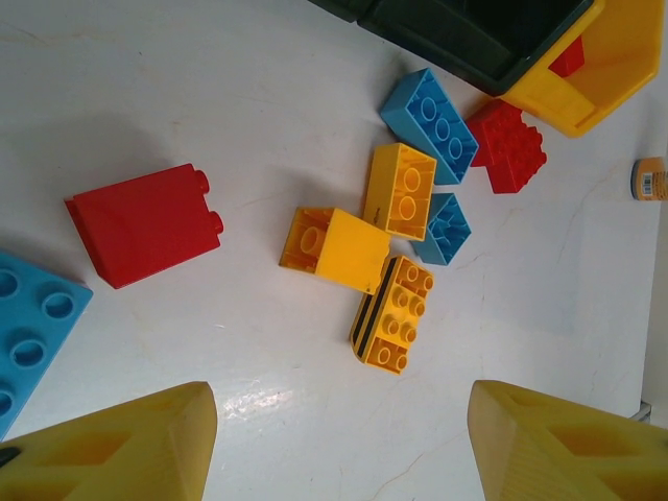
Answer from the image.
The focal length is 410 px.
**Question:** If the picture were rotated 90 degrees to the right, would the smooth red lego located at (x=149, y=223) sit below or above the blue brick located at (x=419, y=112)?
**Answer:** above

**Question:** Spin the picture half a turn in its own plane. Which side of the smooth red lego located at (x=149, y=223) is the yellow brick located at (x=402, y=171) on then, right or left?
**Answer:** left

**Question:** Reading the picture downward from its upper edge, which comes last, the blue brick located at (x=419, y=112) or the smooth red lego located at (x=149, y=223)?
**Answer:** the smooth red lego

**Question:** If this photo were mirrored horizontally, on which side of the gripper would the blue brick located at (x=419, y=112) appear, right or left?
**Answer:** left

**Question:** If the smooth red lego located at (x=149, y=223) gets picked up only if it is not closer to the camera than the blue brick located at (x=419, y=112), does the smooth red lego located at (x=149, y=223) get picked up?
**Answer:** no

